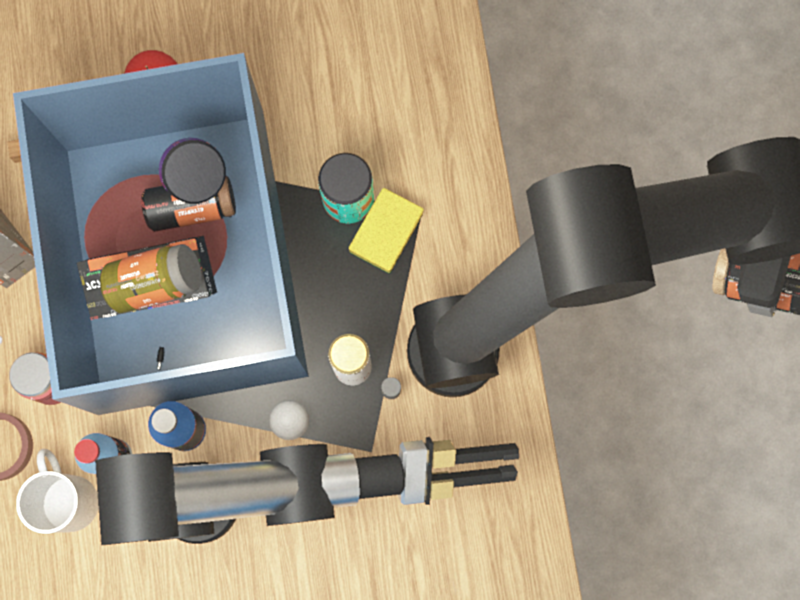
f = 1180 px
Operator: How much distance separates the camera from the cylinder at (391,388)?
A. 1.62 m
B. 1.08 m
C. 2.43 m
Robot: A. 1.62 m
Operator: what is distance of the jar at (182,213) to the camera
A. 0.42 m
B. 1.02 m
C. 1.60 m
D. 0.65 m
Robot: C. 1.60 m
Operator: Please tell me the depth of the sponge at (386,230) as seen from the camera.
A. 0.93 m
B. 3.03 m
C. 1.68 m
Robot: C. 1.68 m
